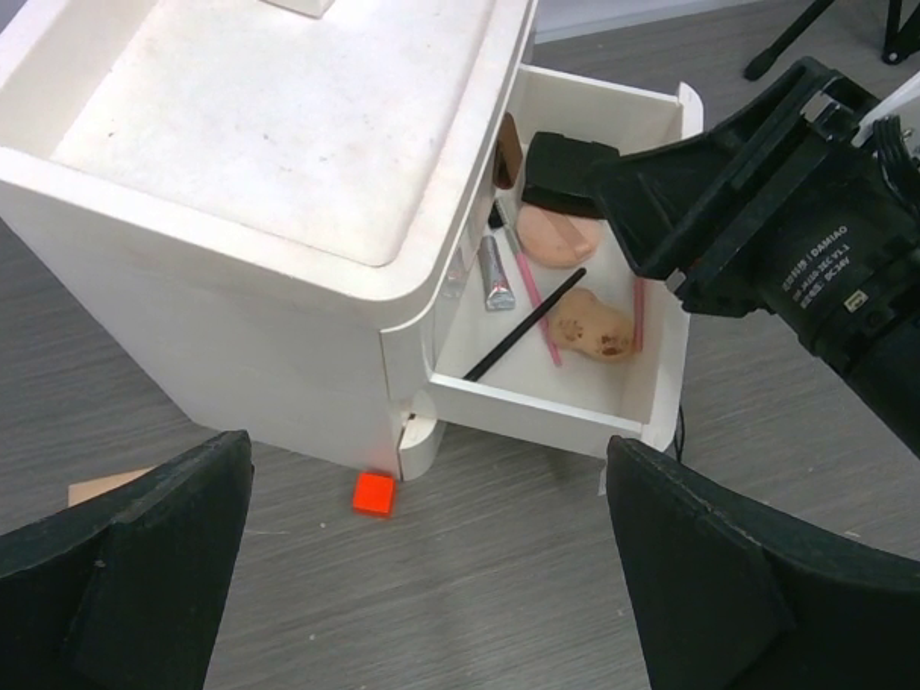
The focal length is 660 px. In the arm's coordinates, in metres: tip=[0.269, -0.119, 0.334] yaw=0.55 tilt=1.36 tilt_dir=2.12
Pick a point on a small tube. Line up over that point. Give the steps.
Small tube: pixel (497, 291)
Spot straight below the gripper: (424, 619)
Error right in the picture: about 0.046 m
Error up in the picture: about 0.191 m
Picture right, in the arm's axes = (cos(yaw), sin(yaw)) = (cos(0.55), sin(0.55)) = (0.853, 0.523)
Picture up, in the arm's axes = (-sin(yaw), cos(yaw)) = (-0.523, 0.853)
Move = error right * picture right + error up * picture up = 0.046 * (0.853, 0.523) + 0.191 * (-0.523, 0.853) = (-0.061, 0.187) m
Goal = tip + move = (0.269, -0.119) + (-0.061, 0.187) = (0.208, 0.068) m
Length of the move = sqrt((-0.061)^2 + 0.187^2) = 0.197 m
Lined up already (within 0.02 m)? 0.197 >= 0.02, so no
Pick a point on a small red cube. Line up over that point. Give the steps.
Small red cube: pixel (373, 496)
Spot straight below the gripper: (424, 619)
Error right in the picture: about -0.035 m
Error up in the picture: about 0.074 m
Picture right, in the arm's axes = (cos(yaw), sin(yaw)) = (cos(0.55), sin(0.55)) = (0.853, 0.523)
Picture up, in the arm's axes = (-sin(yaw), cos(yaw)) = (-0.523, 0.853)
Move = error right * picture right + error up * picture up = -0.035 * (0.853, 0.523) + 0.074 * (-0.523, 0.853) = (-0.069, 0.045) m
Goal = tip + move = (0.269, -0.119) + (-0.069, 0.045) = (0.200, -0.074) m
Length of the move = sqrt((-0.069)^2 + 0.045^2) = 0.082 m
Lined up already (within 0.02 m)? 0.082 >= 0.02, so no
